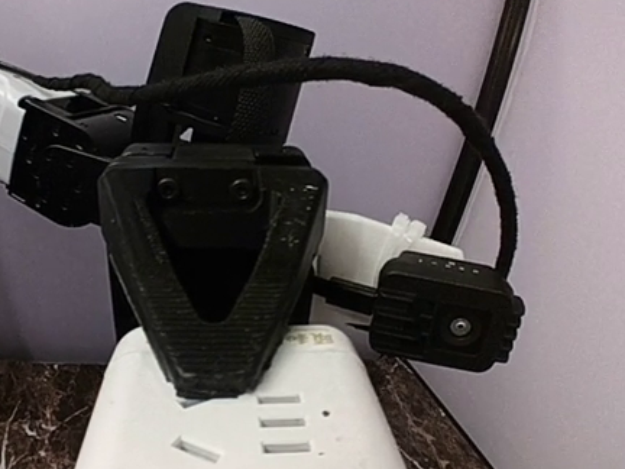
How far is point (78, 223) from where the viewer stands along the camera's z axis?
23.4 centimetres

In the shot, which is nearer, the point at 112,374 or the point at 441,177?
the point at 112,374

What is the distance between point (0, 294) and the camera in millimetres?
599

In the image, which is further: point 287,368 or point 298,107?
point 298,107

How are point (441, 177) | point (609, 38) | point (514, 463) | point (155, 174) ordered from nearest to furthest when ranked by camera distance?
1. point (155, 174)
2. point (609, 38)
3. point (514, 463)
4. point (441, 177)

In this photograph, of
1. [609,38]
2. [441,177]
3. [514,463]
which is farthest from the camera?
[441,177]

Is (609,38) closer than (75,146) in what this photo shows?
No

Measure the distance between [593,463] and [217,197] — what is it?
66.1cm

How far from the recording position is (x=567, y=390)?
613 mm

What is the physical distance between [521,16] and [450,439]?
68.6 centimetres

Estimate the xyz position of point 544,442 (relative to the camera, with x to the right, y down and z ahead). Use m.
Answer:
(0.346, 0.292, 0.627)

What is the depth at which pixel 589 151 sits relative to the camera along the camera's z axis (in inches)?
24.74

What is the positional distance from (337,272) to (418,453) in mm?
590

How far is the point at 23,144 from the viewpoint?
22.8 cm

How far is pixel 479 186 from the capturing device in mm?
820

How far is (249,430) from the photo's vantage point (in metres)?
0.08

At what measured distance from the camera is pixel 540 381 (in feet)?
2.16

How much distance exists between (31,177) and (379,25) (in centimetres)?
56.7

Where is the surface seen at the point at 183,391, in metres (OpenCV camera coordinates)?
(-0.023, 0.028, 0.083)

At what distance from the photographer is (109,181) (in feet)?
0.43

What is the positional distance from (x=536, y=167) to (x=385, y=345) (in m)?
0.64

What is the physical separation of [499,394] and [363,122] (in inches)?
18.46

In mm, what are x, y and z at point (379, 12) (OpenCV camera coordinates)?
(102, -314, 656)
